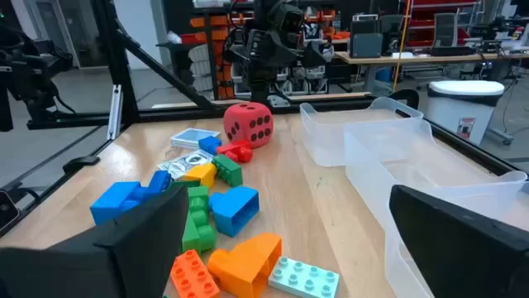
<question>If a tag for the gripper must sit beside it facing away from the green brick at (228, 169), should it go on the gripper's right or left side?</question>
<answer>right</answer>
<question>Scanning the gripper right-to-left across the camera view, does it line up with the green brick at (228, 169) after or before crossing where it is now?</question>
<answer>after</answer>
